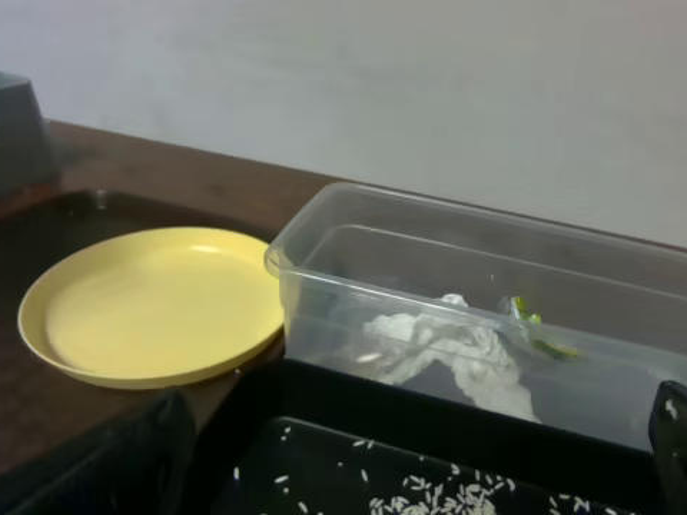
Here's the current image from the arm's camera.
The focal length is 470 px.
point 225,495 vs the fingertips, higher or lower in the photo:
lower
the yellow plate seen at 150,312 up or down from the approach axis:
down
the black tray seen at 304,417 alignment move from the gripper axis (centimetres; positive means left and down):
[+6.7, +13.5]
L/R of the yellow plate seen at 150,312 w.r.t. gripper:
left
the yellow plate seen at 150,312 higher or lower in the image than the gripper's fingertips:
higher
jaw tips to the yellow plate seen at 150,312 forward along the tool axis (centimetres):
22.3
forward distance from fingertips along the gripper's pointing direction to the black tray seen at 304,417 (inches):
5.6
